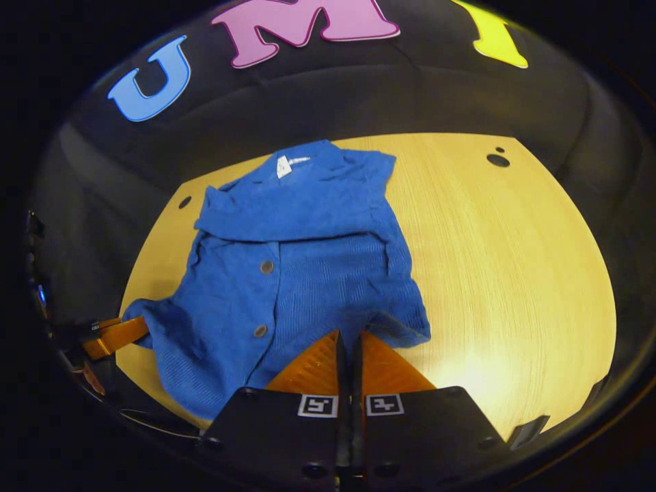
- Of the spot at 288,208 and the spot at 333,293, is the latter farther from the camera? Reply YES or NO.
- NO.
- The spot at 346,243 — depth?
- Roughly 30.0 cm.
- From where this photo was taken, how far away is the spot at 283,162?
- Roughly 51.1 cm.
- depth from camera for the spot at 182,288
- Roughly 32.1 cm.
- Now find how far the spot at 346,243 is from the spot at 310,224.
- Roughly 7.6 cm.
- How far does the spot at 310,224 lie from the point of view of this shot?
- Roughly 34.2 cm.
